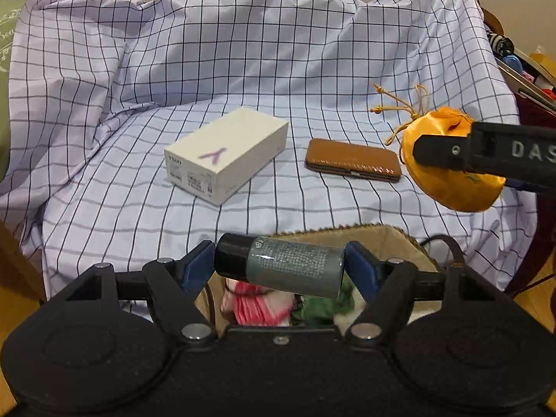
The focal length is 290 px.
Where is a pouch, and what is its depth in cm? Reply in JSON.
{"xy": [449, 182], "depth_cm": 14.9}
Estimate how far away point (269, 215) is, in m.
0.348
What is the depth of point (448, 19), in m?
0.539
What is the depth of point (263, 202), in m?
0.364
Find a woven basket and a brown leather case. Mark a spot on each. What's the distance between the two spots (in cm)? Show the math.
Woven basket: pixel (391, 236), depth ≈ 32.6 cm
Brown leather case: pixel (353, 159), depth ≈ 44.4 cm
Offset in the image plane ≈ 10.3 cm
Depth offset = 44.4 - 32.6 = 11.8 cm
Total distance = √(offset in the image plane² + depth offset²) = √(10.3² + 11.8²) = 15.7 cm
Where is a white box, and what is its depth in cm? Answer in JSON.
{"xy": [228, 153], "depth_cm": 36.1}
